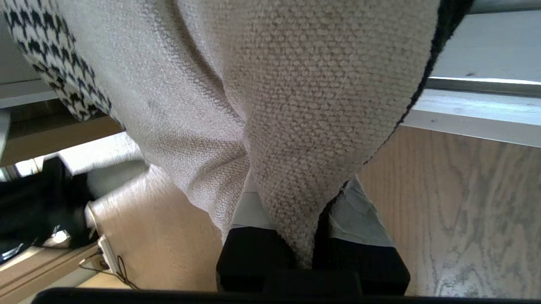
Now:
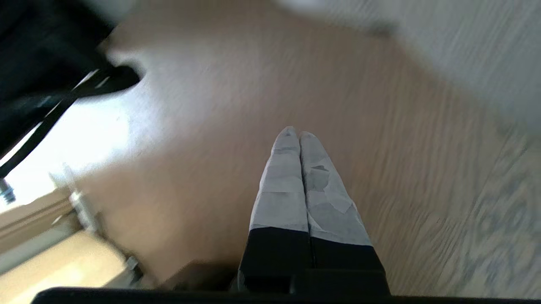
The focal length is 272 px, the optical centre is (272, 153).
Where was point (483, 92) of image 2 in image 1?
[424, 183]
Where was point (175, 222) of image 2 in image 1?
[186, 269]
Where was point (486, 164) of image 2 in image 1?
[437, 241]
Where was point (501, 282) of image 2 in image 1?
out of view
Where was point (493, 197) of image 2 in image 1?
[448, 270]
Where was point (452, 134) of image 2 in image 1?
[406, 215]
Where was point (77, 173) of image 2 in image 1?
[100, 218]
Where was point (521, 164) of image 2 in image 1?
[464, 245]
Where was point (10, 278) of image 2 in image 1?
out of view
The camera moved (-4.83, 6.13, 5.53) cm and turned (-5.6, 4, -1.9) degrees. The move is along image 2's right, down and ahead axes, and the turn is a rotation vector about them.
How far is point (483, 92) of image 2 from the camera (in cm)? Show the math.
In image 1: (424, 183)
Lens distortion: small
Corrected for the turn = (424, 183) rotated by (5.6, -4, 1.9) degrees = (398, 160)
Parallax in x = 398 − 483 = -85 px
Pixels from centre = 398 − 272 = 126 px
Depth = (focal length × move right − pixels from centre × move ahead) ÷ parallax = (272 × (-4.83) − 126 × 5.53) ÷ (-85) = (-1313.76 − 696.78) ÷ (-85) = -2010.54 ÷ (-85) = 23.7 cm
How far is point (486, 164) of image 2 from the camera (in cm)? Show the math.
In image 1: (437, 241)
Lens distortion: small
Corrected for the turn = (437, 241) rotated by (5.6, -4, 1.9) degrees = (406, 214)
Parallax in x = 406 − 486 = -80 px
Pixels from centre = 406 − 272 = 134 px
Depth = (focal length × move right − pixels from centre × move ahead) ÷ parallax = (272 × (-4.83) − 134 × 5.53) ÷ (-80) = (-1313.76 − 741.02) ÷ (-80) = -2054.78 ÷ (-80) = 25.7 cm
